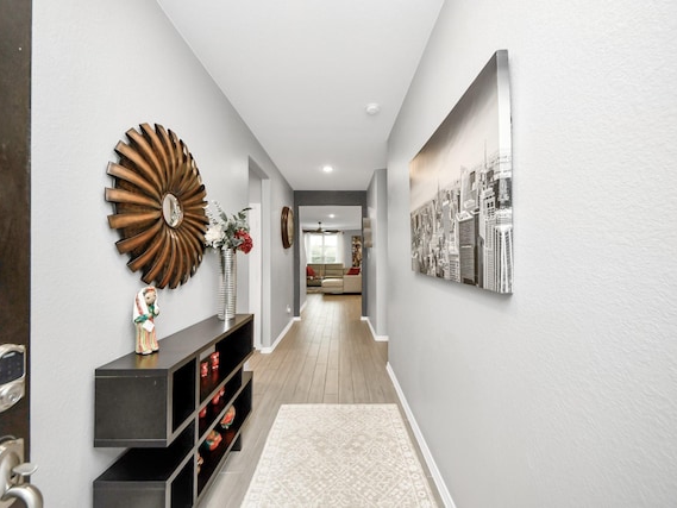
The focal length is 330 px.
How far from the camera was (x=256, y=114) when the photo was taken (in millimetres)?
3041

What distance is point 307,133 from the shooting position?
352cm

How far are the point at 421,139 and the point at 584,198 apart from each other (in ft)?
5.21

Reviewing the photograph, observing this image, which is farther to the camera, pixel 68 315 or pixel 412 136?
pixel 412 136

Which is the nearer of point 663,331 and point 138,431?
point 663,331

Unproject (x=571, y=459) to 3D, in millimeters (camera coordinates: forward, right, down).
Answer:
(773, 556, 490)

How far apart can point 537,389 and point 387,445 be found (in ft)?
5.28

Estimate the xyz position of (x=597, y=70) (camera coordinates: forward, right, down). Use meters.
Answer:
(0.68, 0.55, -0.39)

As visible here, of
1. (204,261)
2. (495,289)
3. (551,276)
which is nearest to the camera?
(551,276)

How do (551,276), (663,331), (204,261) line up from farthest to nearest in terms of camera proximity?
1. (204,261)
2. (551,276)
3. (663,331)

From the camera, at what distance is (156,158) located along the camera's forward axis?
5.24 feet

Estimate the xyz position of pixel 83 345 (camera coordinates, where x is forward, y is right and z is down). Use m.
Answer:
(1.21, -0.92, 0.33)

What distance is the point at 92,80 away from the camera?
1.26m

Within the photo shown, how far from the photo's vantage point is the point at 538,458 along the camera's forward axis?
90 cm

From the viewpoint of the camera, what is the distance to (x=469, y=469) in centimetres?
139

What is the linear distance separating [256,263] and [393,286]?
203 cm

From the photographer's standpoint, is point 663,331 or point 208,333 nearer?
point 663,331

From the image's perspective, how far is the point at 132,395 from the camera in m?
1.26

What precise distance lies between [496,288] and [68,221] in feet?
4.77

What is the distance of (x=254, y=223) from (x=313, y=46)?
2700mm

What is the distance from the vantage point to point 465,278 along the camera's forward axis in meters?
1.31

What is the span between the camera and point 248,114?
304 centimetres

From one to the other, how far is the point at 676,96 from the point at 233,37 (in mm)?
2141
